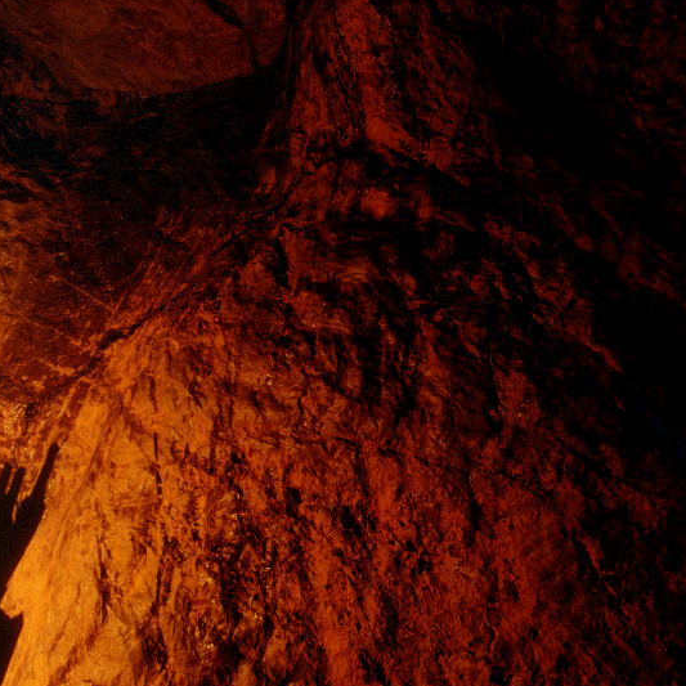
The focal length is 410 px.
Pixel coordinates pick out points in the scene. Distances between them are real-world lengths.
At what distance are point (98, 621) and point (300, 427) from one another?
3.42 feet

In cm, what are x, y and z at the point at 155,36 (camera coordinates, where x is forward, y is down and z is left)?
(265, -194, 119)

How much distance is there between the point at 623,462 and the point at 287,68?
2425 mm

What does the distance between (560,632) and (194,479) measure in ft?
4.30

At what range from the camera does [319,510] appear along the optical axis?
1.46 meters

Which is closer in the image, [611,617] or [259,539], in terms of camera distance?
[611,617]

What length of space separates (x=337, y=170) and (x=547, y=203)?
0.87m

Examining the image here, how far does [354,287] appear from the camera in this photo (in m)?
1.54

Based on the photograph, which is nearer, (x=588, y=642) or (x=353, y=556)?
(x=588, y=642)

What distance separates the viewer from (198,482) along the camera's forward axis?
1.60m

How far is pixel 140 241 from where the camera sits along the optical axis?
2752 mm

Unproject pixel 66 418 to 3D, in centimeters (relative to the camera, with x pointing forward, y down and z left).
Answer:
(239, 45, 163)

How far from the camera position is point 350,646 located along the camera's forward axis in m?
1.32

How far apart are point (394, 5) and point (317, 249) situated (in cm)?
86

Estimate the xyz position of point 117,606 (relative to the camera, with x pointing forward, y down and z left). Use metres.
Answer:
(1.50, 0.99, 0.84)

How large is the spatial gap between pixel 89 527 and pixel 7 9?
341cm

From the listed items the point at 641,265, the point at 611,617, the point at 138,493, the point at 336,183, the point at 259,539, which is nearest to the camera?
the point at 611,617

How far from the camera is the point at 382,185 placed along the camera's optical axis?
1610 millimetres

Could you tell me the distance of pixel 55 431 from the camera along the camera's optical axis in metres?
2.38

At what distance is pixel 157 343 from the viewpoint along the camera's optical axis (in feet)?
6.47

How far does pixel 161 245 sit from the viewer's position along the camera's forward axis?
2.64 metres

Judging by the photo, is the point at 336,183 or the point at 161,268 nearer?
the point at 336,183

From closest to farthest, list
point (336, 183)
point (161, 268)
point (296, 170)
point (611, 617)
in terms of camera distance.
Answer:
point (611, 617) → point (336, 183) → point (296, 170) → point (161, 268)
